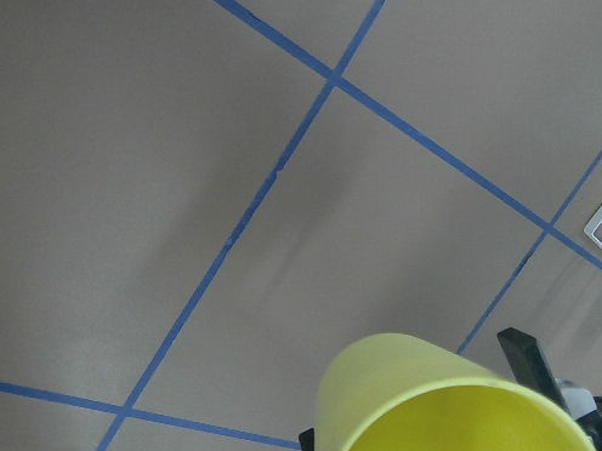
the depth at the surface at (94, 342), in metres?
0.528 m
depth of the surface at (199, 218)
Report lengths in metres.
0.520 m
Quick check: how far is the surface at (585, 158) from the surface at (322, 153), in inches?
14.8 in
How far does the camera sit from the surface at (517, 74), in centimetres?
60.9 cm
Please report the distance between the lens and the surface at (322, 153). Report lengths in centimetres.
54.7 cm
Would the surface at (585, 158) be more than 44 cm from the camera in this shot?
yes
